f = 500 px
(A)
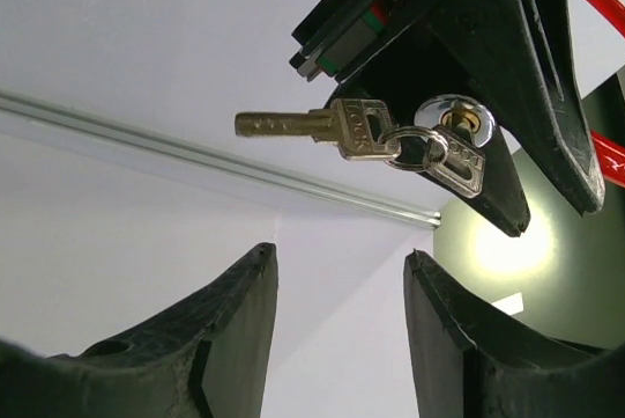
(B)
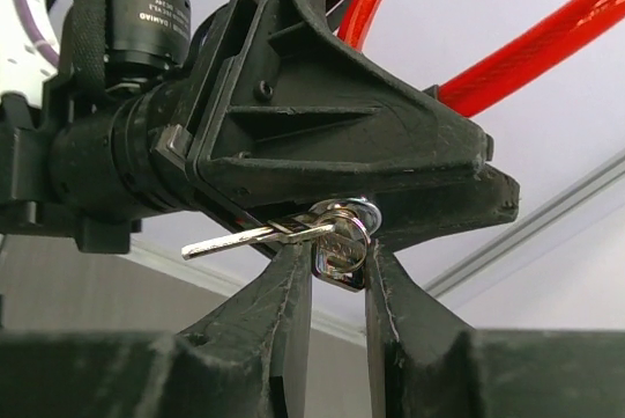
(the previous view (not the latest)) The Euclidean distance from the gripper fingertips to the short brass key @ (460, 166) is 4.6 cm.
